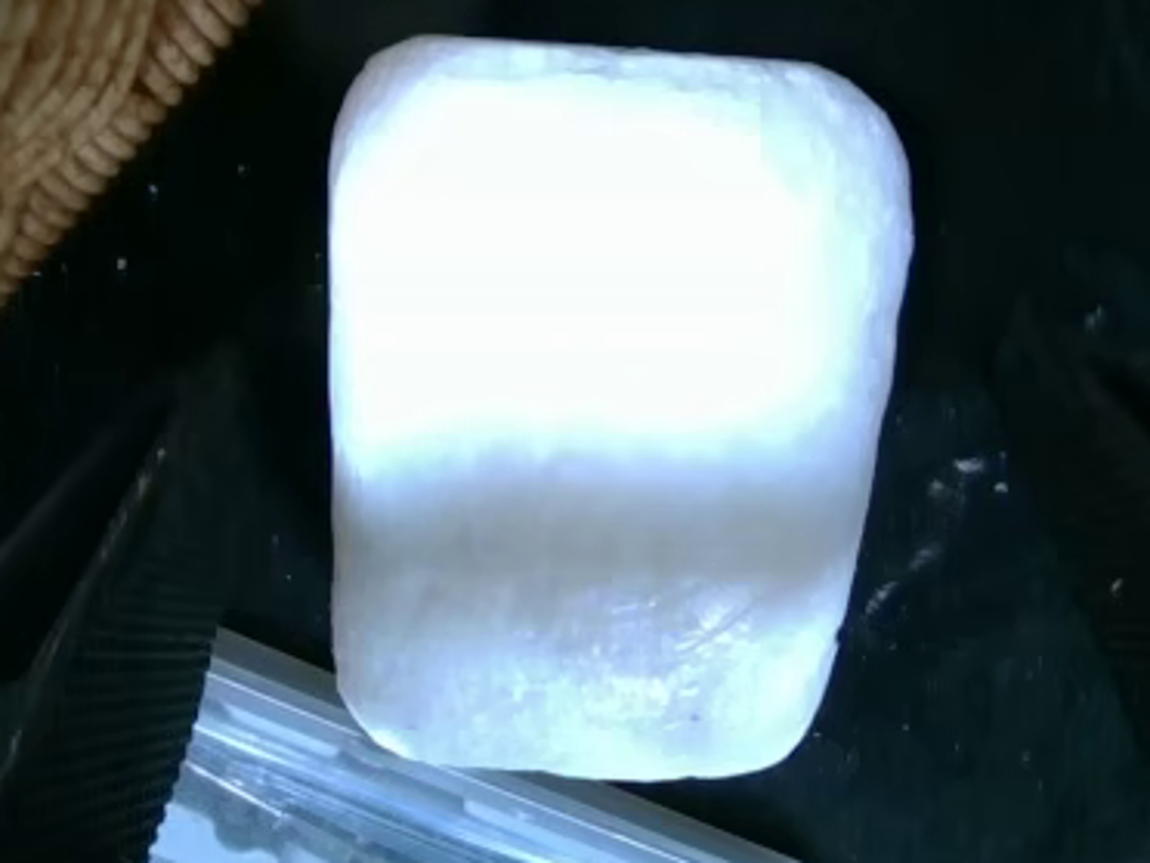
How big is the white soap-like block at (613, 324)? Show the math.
Physical span ~ 8.2 cm
Edges: (585, 778), (631, 49)
Apparent span = sqrt((631 - 585)**2 + (778 - 49)**2) = 730 px
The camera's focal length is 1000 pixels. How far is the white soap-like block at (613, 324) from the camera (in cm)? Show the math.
Depth = focal length * physical span / apparent span = 1000 * 8.2 / 730 = 11.2 cm
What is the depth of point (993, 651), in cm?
13.9
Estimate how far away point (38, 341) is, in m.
0.121
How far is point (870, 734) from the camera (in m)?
0.145
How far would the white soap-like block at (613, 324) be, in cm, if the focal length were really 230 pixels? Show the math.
Depth = focal length * physical span / apparent span = 230 * 8.2 / 730 = 2.6 cm
